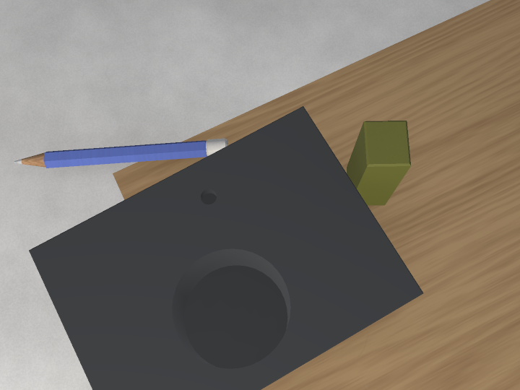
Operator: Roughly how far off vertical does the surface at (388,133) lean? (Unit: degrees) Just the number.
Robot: 90
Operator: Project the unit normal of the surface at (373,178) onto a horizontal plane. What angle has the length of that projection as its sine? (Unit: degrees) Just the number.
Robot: 90
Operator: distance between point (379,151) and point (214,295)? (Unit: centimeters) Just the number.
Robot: 9.9
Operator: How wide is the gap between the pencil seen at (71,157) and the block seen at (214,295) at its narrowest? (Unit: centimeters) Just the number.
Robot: 1.2
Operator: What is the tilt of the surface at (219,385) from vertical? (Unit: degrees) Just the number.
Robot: 90
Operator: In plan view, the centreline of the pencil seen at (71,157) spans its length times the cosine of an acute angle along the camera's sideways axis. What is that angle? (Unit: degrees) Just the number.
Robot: 4
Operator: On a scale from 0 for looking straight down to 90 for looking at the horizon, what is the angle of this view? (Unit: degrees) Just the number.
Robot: 17
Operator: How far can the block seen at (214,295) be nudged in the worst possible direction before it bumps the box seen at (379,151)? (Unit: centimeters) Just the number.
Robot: 0.5
